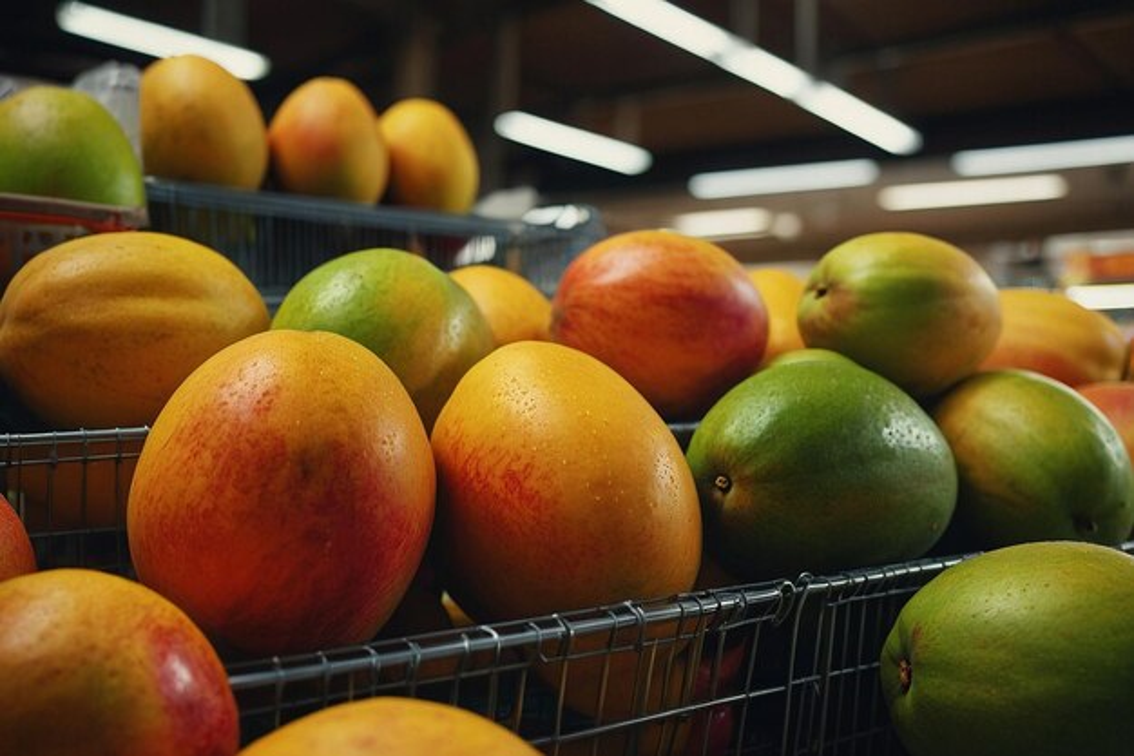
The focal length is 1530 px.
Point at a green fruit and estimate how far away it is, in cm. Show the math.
Position in the image: (819, 472)
Endpoints: (694, 472), (955, 472)
Apparent size = 955 − 694 = 261 px
Physical size ≈ 11.4 cm
Distance from the camera = focal length × physical size ÷ apparent size = 1530 × 11.4 ÷ 261 = 66.8 cm
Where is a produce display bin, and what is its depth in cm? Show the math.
Position in the image: (357, 227)
Endpoints: (151, 220), (600, 238)
Apparent size = √((600 − 151)² + (238 − 220)²) = 449 px
Physical size ≈ 31.8 cm
Distance from the camera = focal length × physical size ÷ apparent size = 1530 × 31.8 ÷ 449 = 108.4 cm
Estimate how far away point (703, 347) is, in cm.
74.9
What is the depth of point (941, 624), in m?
0.608
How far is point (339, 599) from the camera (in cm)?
54.1
